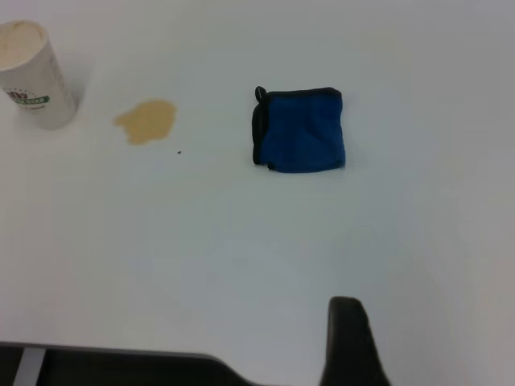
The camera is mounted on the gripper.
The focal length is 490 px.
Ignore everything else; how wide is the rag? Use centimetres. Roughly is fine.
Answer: 11 cm.
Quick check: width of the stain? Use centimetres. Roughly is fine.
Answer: 8 cm.
